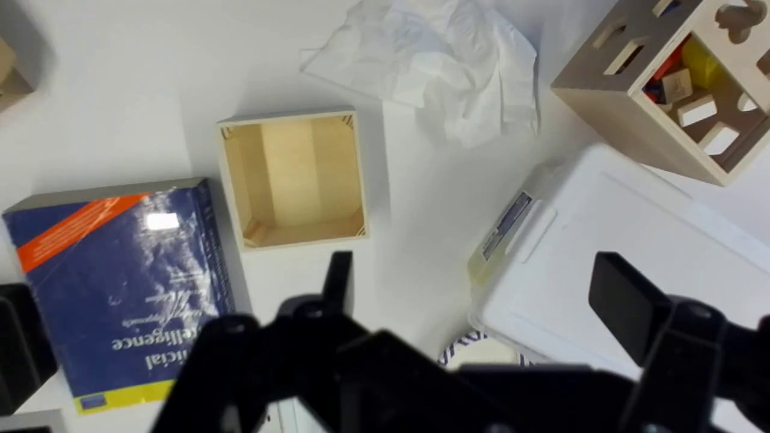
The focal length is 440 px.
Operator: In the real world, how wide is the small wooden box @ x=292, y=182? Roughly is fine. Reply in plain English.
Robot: To fit around the small wooden box @ x=292, y=182, the fingers should spread 15 cm.
